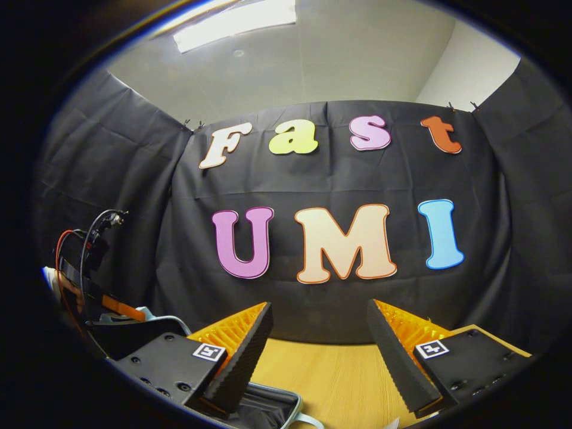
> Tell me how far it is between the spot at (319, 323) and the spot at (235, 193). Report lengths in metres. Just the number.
0.739
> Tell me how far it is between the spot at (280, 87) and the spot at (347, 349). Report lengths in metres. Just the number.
2.811
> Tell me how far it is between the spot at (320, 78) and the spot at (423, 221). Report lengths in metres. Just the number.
2.180
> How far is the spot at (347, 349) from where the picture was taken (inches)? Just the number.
21.8
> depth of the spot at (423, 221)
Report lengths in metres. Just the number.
0.623
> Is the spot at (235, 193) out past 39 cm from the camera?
yep
